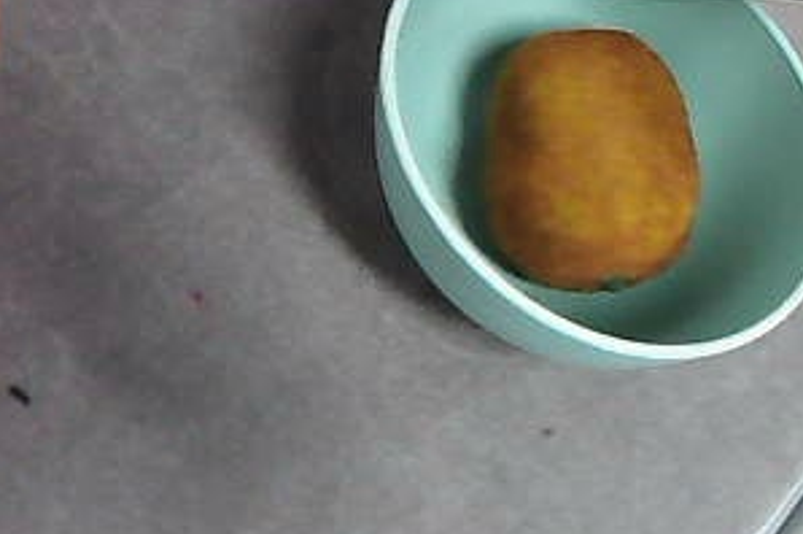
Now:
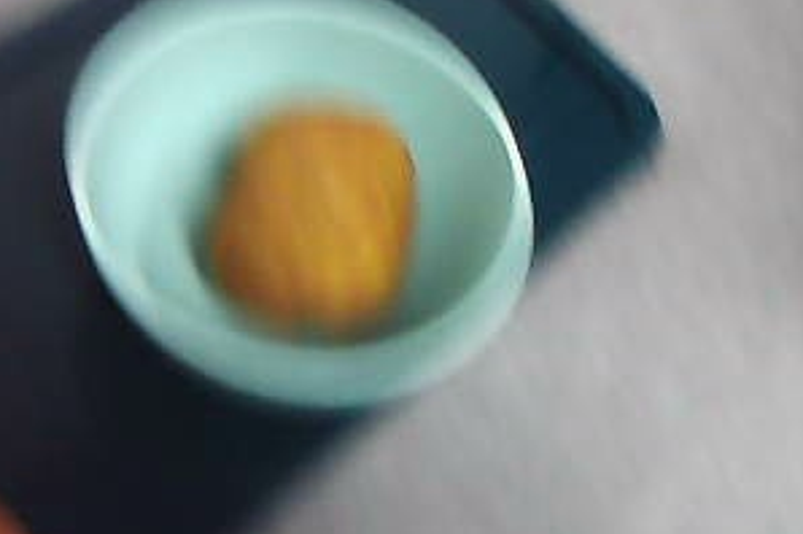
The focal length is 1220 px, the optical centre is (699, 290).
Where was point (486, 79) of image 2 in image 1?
out of view
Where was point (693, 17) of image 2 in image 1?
out of view
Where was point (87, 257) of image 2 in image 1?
out of view
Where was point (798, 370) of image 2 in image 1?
out of view
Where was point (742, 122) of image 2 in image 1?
out of view
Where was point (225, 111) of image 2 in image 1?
out of view
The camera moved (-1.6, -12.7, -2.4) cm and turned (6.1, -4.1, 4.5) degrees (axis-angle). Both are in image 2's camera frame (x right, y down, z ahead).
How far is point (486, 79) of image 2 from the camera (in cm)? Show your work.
Match in image 1: out of view, so can't triangulate
Estimated depth ≈ 45.0 cm
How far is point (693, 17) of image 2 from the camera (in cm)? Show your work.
Match in image 1: out of view, so can't triangulate
Estimated depth ≈ 50.7 cm
